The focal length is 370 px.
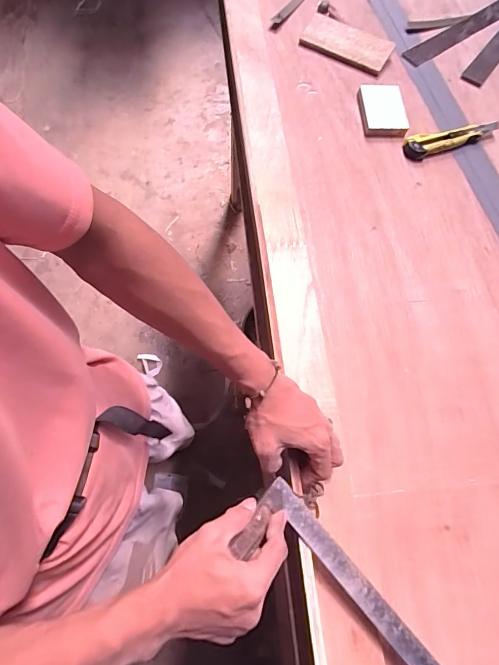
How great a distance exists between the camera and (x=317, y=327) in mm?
557

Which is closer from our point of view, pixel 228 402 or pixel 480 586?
pixel 480 586

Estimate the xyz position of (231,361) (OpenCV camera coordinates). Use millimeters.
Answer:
(-20, 25, 400)

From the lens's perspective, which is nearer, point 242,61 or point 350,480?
point 350,480

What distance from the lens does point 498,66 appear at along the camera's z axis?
2.469 ft

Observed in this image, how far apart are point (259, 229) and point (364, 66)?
50.0cm

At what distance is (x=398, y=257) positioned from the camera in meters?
0.606

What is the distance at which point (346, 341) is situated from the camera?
0.557 m

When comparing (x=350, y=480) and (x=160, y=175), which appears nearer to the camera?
(x=350, y=480)

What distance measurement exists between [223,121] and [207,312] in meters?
1.675

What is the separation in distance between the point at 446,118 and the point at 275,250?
1.511ft

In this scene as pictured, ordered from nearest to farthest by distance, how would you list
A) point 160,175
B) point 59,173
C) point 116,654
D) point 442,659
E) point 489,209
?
point 59,173, point 116,654, point 442,659, point 489,209, point 160,175

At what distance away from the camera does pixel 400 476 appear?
1.727 feet

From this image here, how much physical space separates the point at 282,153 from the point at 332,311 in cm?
30.1

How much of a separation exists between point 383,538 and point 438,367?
0.236 m

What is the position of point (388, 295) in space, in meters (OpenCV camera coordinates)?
(0.215, -0.067, 0.586)

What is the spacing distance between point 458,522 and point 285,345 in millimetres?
302

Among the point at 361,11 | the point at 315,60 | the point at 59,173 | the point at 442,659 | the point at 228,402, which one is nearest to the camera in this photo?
the point at 59,173

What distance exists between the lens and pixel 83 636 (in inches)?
13.29

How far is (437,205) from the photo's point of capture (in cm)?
64.3

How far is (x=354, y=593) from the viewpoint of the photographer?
0.460 meters

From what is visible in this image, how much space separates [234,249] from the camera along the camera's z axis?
4.964ft

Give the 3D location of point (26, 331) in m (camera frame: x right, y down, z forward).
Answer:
(-0.168, -0.004, 0.271)
